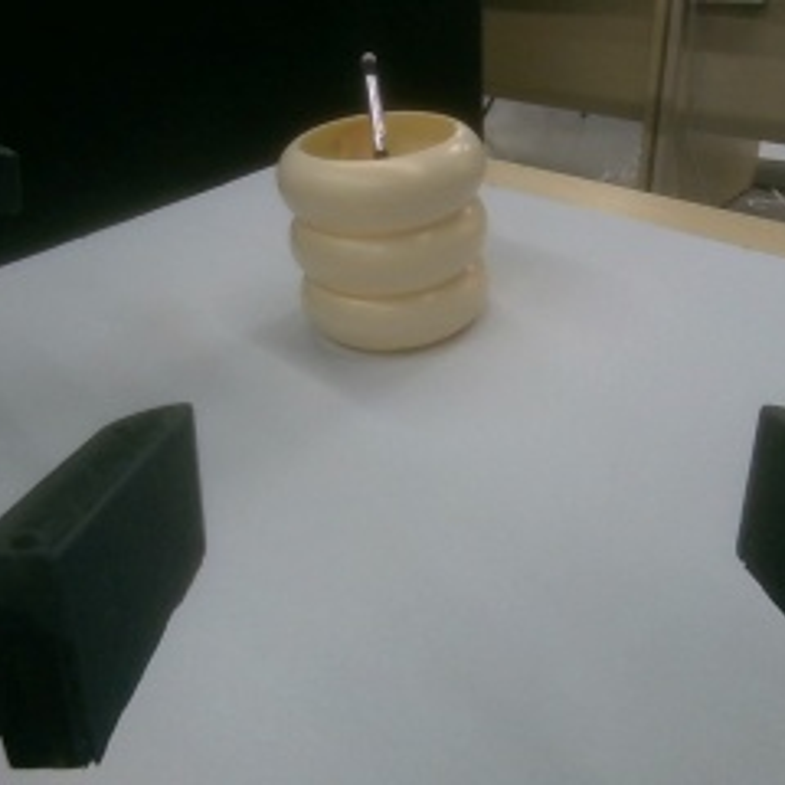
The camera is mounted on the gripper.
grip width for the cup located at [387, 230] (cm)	9.5
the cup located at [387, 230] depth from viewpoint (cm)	32.6
